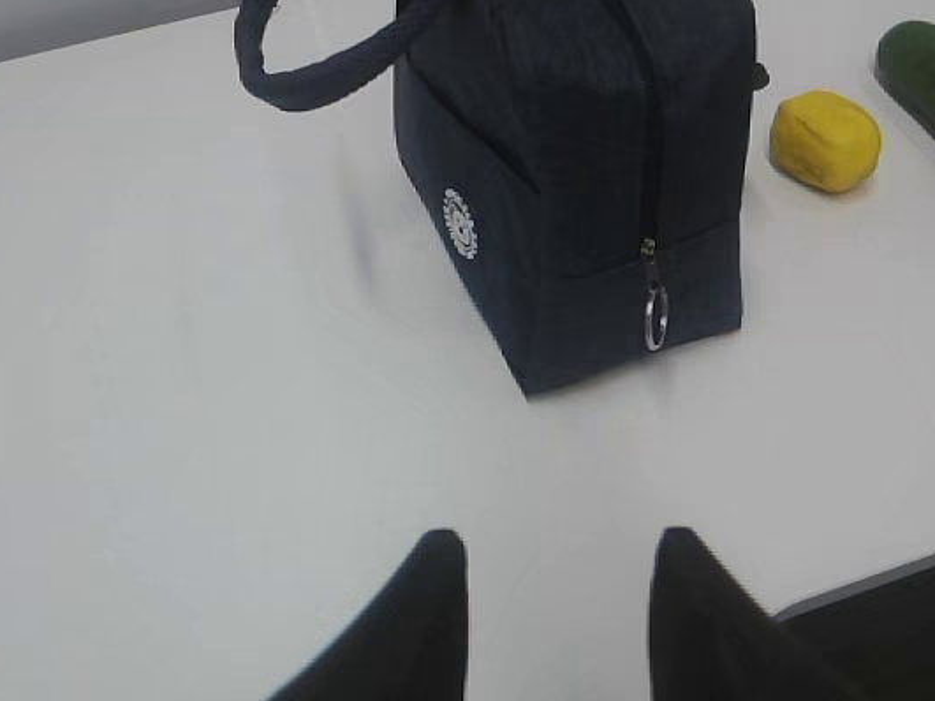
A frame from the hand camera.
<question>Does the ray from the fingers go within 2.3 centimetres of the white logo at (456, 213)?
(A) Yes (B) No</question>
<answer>B</answer>
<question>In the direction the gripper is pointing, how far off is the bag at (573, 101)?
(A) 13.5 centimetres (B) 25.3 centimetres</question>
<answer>B</answer>
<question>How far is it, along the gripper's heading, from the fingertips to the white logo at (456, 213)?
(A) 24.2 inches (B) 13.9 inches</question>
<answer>B</answer>
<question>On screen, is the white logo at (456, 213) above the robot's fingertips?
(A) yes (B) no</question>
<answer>A</answer>
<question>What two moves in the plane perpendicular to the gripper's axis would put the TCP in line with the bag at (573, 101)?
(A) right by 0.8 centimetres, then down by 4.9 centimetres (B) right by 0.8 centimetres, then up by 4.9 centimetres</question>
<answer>B</answer>
